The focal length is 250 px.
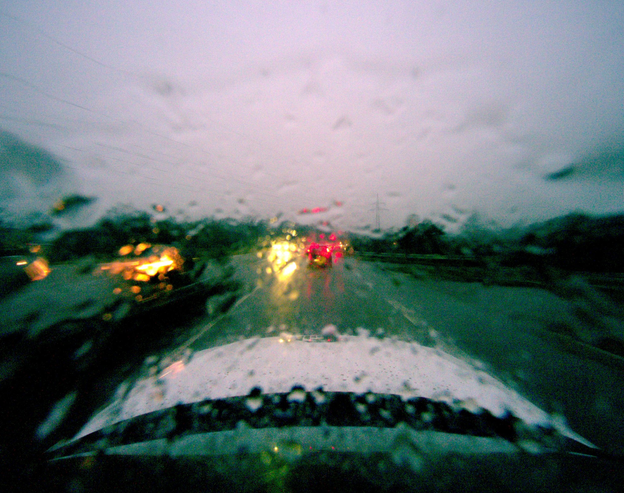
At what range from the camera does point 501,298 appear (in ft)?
23.3

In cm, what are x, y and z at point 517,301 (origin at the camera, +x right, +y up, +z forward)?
(575, -151, 693)

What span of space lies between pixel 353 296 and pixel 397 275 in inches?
238

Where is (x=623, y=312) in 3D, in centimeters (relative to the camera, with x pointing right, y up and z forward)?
(728, -151, 578)

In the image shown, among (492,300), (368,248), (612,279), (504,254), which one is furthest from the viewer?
(368,248)

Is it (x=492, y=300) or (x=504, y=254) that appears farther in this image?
(x=504, y=254)

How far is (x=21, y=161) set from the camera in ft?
8.86

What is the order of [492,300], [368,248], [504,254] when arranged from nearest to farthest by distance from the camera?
[492,300] → [504,254] → [368,248]

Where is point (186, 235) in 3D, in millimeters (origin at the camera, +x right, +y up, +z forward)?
(-25873, 2411, 51089)

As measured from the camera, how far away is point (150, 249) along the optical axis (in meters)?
10.4

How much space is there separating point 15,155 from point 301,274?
11.5 metres

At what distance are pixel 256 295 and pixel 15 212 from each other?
5.24 meters

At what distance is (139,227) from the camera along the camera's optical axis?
46.2m

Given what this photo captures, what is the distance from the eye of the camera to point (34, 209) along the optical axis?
2822mm

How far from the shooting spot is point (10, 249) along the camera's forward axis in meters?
2.65

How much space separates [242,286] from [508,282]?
10275mm

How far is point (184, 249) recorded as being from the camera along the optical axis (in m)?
12.4

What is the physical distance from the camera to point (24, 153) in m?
2.69

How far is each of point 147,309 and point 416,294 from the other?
22.2ft

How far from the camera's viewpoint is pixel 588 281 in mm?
9475

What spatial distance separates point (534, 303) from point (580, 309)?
33.1 inches

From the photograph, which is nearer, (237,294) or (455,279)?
(237,294)
